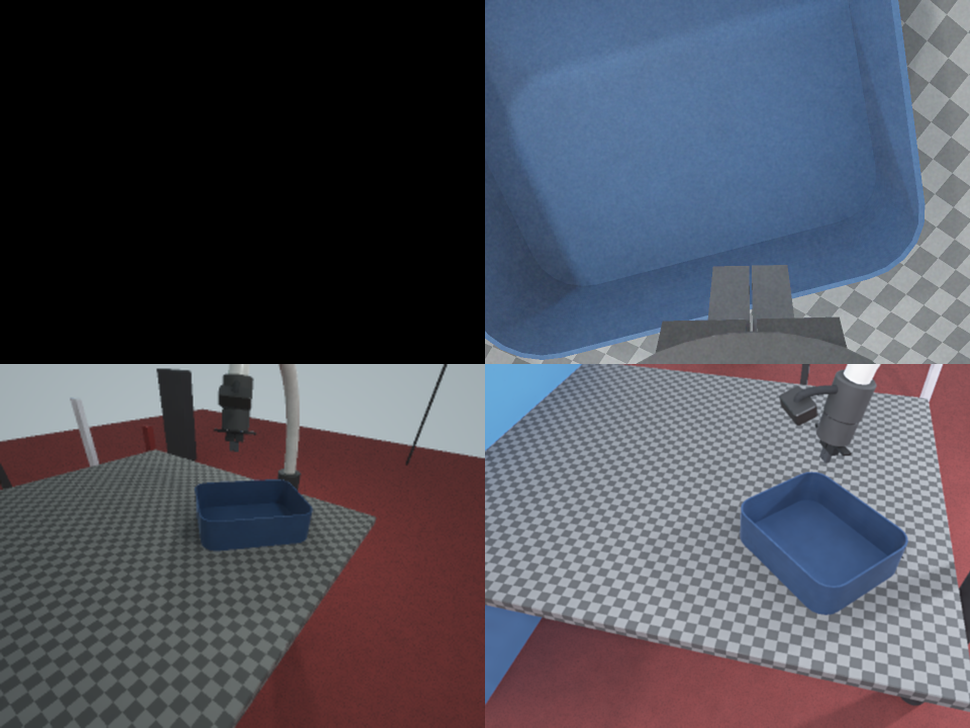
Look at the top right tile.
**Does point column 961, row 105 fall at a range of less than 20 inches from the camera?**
Yep

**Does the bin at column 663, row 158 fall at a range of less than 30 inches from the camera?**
Yep

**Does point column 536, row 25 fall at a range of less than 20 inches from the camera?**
Yep

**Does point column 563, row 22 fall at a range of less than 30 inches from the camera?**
Yep

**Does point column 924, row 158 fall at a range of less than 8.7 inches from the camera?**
Nope

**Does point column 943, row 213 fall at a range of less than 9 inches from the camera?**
Nope

